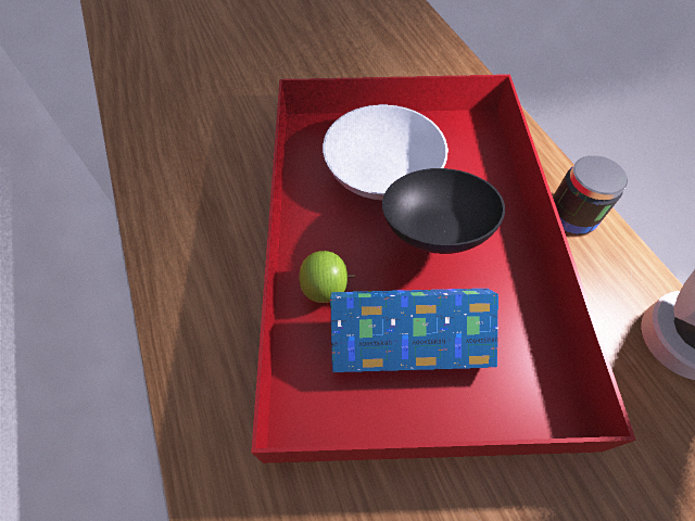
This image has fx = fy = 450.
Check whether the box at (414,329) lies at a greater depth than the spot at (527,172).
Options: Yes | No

No

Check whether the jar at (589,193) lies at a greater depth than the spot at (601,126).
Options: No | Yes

No

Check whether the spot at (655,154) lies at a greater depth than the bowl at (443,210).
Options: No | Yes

Yes

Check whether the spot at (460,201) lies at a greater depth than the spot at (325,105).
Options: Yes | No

No

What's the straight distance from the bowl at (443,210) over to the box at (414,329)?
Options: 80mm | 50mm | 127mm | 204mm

204mm

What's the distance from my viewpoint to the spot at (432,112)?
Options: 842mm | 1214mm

842mm

